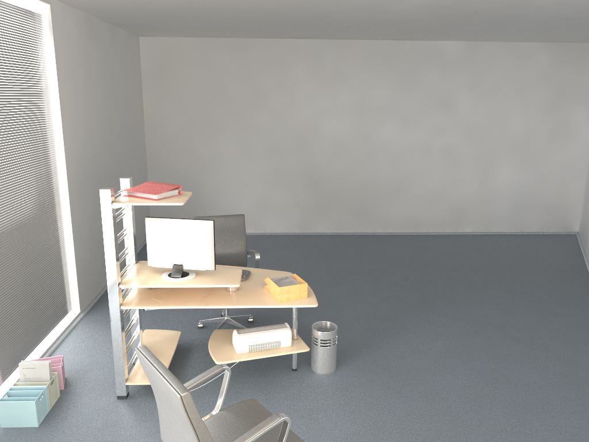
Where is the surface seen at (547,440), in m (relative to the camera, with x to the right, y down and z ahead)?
(1.66, 1.44, 3.34)

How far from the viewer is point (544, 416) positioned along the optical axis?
3.59 metres

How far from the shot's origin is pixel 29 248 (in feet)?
13.7

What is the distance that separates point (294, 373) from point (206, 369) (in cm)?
72

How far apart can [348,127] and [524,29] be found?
272 cm

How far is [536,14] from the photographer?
5.13 m

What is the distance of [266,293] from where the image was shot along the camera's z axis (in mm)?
3830

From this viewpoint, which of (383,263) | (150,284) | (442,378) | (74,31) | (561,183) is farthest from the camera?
(561,183)

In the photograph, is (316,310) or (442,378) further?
(316,310)

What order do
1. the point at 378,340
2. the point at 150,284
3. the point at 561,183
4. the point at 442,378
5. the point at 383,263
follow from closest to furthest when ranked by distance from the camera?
1. the point at 150,284
2. the point at 442,378
3. the point at 378,340
4. the point at 383,263
5. the point at 561,183

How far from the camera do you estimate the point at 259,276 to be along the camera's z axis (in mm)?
4196

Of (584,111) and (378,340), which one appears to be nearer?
(378,340)

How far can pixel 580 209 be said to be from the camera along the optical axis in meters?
8.36

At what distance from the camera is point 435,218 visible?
27.2 feet

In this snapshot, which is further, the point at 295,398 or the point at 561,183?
the point at 561,183

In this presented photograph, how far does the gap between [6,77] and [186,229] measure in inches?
71.3

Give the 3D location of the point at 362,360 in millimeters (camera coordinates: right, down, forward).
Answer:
(574, 1184, 4331)

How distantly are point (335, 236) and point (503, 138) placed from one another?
306 centimetres

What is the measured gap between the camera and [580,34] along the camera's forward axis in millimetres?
6673

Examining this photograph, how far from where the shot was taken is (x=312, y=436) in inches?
132

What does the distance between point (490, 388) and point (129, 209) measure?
310 cm

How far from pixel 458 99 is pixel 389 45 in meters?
1.36

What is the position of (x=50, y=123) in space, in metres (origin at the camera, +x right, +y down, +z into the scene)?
(-2.20, -0.88, 4.60)
